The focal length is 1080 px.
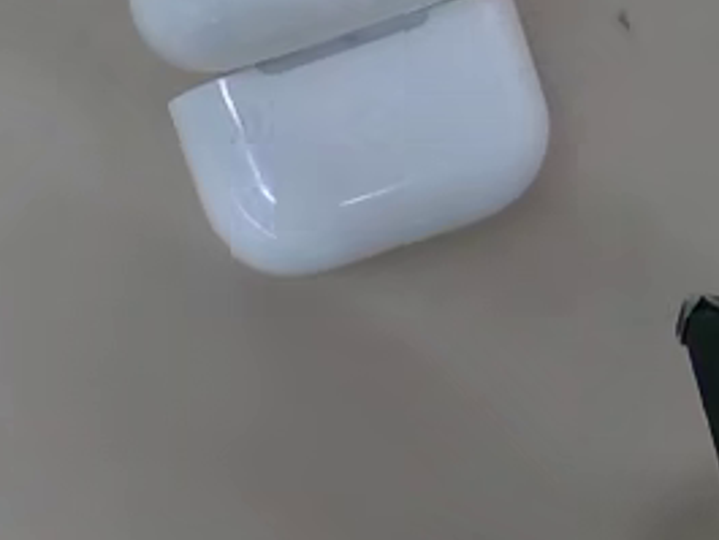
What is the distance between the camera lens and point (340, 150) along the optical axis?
0.460 ft

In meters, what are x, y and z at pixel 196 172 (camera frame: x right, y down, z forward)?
(-0.022, -0.013, 0.142)

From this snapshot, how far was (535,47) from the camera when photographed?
16.2 centimetres

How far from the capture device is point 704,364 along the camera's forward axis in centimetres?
10.5

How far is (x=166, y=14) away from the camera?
13.2cm

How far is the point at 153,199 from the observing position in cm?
15.4

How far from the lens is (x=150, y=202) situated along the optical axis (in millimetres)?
154

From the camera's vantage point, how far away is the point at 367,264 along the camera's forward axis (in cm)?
15.9

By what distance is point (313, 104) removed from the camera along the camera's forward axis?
0.14m

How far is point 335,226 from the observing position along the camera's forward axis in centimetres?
14.2

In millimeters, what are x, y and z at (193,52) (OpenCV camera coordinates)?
(-21, -28, 134)
